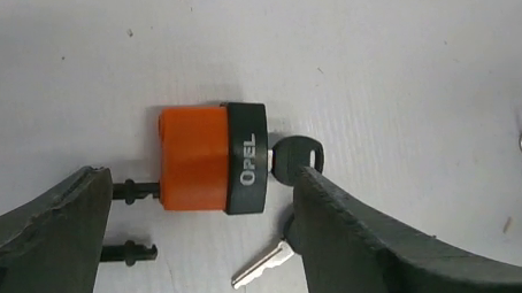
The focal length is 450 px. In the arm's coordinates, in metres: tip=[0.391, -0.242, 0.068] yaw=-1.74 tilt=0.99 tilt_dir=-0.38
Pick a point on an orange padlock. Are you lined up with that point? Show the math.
Orange padlock: pixel (197, 159)
Where the gripper would land if lowered vertically: (179, 174)
Offset right in the image: about 0.007 m
Offset up in the image: about 0.005 m
Image right, in the arm's axes = (cos(yaw), sin(yaw)) = (cos(-1.74), sin(-1.74)) = (-0.168, -0.986)
Image up, in the arm's axes = (-sin(yaw), cos(yaw)) = (0.986, -0.168)
Move = offset right * image right + offset up * image up = 0.007 * (-0.168, -0.986) + 0.005 * (0.986, -0.168) = (0.004, -0.008) m
Target = tip + move = (0.391, -0.242) + (0.004, -0.008) = (0.395, -0.250) m
Length of the move = sqrt(0.004^2 + (-0.008)^2) = 0.009 m
Lined up (within 0.02 m)? 0.009 < 0.02, so yes
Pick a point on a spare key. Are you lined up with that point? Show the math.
Spare key: pixel (262, 265)
Where the gripper would land if lowered vertically: (179, 174)
Offset right in the image: about 0.045 m
Offset up in the image: about -0.043 m
Image right, in the arm's axes = (cos(yaw), sin(yaw)) = (cos(-1.74), sin(-1.74)) = (-0.168, -0.986)
Image up, in the arm's axes = (-sin(yaw), cos(yaw)) = (0.986, -0.168)
Move = offset right * image right + offset up * image up = 0.045 * (-0.168, -0.986) + (-0.043) * (0.986, -0.168) = (-0.050, -0.037) m
Target = tip + move = (0.391, -0.242) + (-0.050, -0.037) = (0.341, -0.279) m
Length of the move = sqrt((-0.050)^2 + (-0.037)^2) = 0.062 m
Lined up (within 0.02 m)? 0.062 >= 0.02, so no
